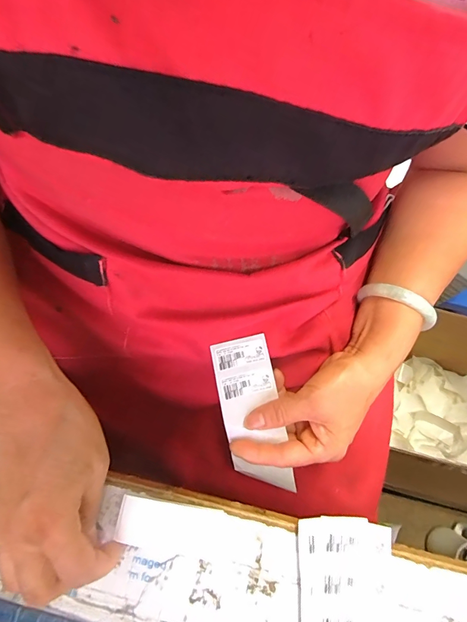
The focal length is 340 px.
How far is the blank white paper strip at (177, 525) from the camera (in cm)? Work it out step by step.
Edge pixels: (117, 518), (222, 536)
Actual size: about 7.9 cm
Apparent size = sqrt((222 - 117)^2 + (536 - 518)^2) = 107 px
Depth = focal length * actual size / apparent size = 340 * 7.9 / 107 = 25.1 cm
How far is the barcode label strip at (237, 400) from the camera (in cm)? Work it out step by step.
Edge pixels: (243, 337), (278, 488)
Actual size: about 13.6 cm
Apparent size = sqrt((278 - 243)^2 + (488 - 337)^2) = 155 px
Depth = focal length * actual size / apparent size = 340 * 13.6 / 155 = 29.8 cm
